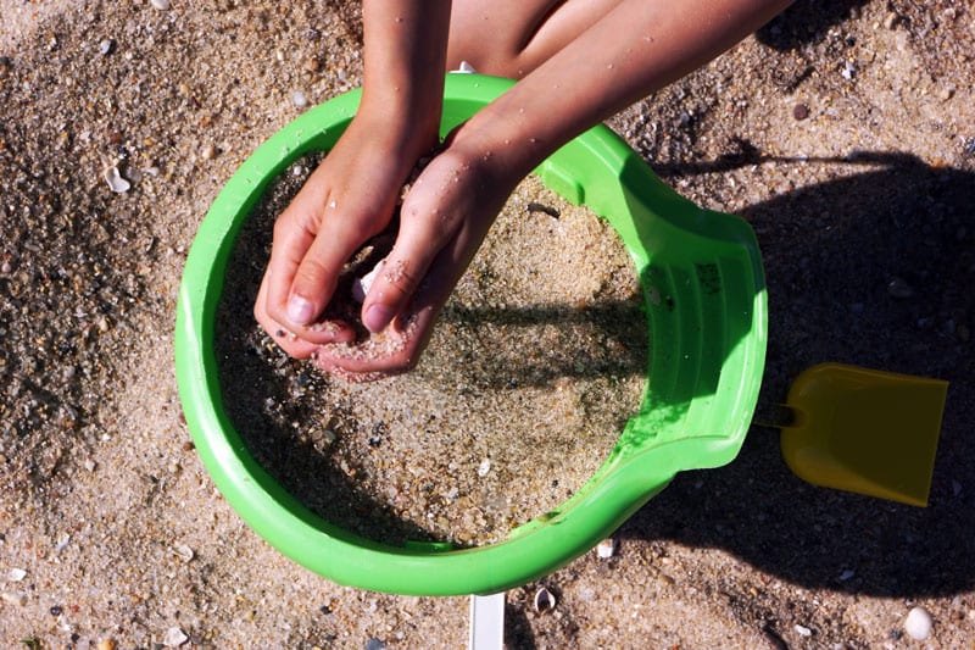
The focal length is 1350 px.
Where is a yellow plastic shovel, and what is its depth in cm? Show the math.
Location: (864, 431)
Opposite edges: (779, 425), (936, 445)
Size in the image = √((936 - 779)² + (445 - 425)²) = 158 px
Real size ≈ 8.3 cm
Depth = focal length × real size / size in the image = 1350 × 8.3 / 158 = 70.9 cm
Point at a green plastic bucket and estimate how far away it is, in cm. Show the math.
Location: (648, 445)
Opposite edges: (190, 421), (765, 314)
Size in the image = √((765 - 190)² + (421 - 314)²) = 585 px
Real size ≈ 27.1 cm
Depth = focal length × real size / size in the image = 1350 × 27.1 / 585 = 62.5 cm
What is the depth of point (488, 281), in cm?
67.2
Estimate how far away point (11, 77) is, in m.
0.721
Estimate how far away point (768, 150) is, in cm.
74.2
